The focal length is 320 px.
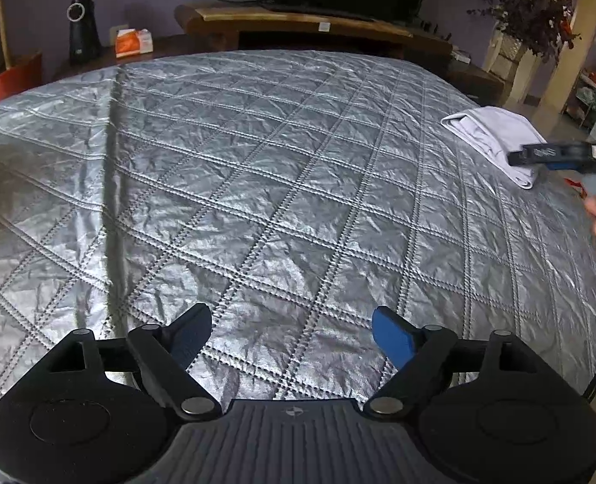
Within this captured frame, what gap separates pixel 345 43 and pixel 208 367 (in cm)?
122.1

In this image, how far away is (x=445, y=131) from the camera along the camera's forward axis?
38.3 centimetres

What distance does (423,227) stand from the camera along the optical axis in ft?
0.805

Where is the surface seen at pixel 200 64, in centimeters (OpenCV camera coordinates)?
(-15.1, -27.6, 42.3)

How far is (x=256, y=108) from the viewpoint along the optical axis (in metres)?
0.340

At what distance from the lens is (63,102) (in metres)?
0.319

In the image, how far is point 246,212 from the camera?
0.227m

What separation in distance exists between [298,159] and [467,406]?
0.252 metres

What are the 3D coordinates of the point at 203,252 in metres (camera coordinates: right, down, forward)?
(-0.060, 0.006, 0.197)

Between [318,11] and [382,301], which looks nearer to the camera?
[382,301]

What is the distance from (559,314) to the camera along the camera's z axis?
20.1 centimetres

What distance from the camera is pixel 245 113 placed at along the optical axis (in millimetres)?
333

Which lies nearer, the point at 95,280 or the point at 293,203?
the point at 95,280

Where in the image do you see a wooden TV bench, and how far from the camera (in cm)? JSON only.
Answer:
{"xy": [294, 21], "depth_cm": 84.7}

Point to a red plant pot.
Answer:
(9, 79)

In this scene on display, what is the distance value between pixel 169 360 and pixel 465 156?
1.270ft

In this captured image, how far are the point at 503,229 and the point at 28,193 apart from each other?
0.443 m

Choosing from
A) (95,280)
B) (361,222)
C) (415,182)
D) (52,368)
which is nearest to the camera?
(52,368)

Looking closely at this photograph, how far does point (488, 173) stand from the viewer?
328mm

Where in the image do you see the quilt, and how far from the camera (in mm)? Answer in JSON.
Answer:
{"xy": [251, 165], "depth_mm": 264}
